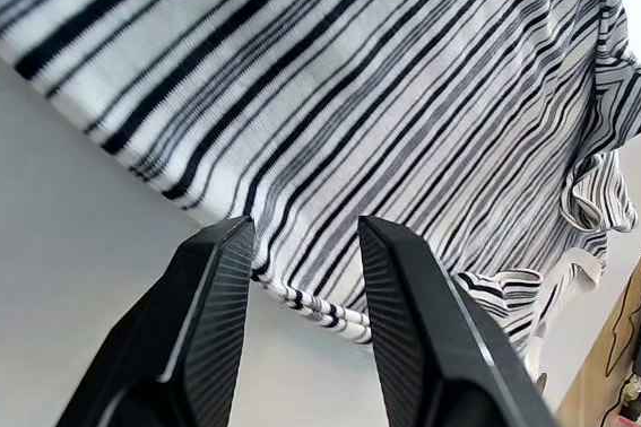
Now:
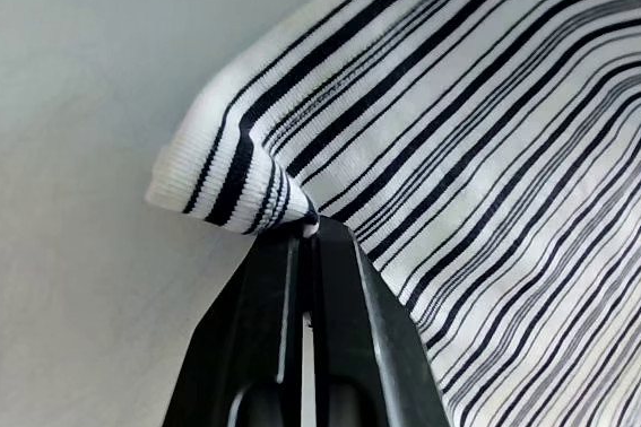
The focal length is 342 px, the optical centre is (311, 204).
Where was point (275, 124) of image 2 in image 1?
moved
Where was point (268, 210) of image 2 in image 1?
moved
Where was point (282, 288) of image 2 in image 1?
on the gripper
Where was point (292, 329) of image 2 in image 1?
on the gripper
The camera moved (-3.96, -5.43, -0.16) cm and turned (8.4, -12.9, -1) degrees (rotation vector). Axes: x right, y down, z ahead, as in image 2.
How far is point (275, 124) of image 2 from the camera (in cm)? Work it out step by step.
In image 1: it moved, so can't triangulate
Estimated depth ≈ 8.9 cm
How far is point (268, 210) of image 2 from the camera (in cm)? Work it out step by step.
In image 1: it moved, so can't triangulate
Estimated depth ≈ 7.9 cm
